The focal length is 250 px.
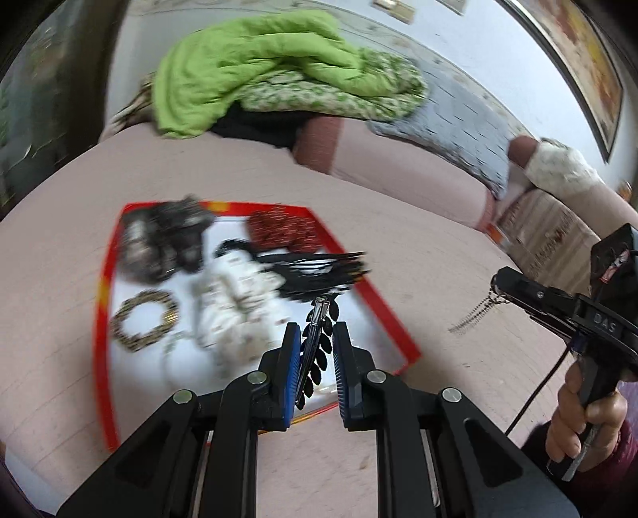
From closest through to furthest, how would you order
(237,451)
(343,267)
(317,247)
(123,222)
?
1. (237,451)
2. (123,222)
3. (343,267)
4. (317,247)

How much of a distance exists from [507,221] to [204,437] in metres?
1.126

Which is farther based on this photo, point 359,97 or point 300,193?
point 359,97

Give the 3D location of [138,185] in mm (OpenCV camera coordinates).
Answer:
(-295, -134, 310)

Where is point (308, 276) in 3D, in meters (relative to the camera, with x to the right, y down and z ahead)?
(-0.009, 0.010, 0.246)

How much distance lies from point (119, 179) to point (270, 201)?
28.8 cm

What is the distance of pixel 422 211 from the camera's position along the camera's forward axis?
69.9cm

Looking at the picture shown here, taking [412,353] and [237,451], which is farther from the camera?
[412,353]

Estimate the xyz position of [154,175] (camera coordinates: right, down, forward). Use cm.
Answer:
(-29.1, -16.2, 34.4)

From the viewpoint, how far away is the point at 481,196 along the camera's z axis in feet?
2.534

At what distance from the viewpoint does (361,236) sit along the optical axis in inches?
16.70

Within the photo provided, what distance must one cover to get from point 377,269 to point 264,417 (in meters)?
0.318

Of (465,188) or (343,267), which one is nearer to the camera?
(343,267)

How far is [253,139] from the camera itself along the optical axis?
59.7 centimetres

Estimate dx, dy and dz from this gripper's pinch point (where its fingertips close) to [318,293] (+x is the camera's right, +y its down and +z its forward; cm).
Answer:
(0.1, -0.7, 12.2)

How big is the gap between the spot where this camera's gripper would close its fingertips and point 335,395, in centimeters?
9.3

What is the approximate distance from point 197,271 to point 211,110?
0.512m

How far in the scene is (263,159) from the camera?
53.8cm

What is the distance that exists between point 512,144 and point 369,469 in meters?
1.385

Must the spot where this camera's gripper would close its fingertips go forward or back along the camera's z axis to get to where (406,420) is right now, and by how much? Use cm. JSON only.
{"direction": "back", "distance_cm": 7.3}

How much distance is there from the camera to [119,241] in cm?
19.6

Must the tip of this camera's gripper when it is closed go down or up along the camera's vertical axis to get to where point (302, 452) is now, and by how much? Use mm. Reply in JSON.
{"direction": "down", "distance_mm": 100}

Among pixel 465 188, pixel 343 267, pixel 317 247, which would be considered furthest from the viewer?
pixel 465 188

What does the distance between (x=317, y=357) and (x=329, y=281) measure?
5.31 inches

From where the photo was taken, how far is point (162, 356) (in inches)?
6.00

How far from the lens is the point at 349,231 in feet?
1.377

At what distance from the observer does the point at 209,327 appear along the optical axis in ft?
0.543
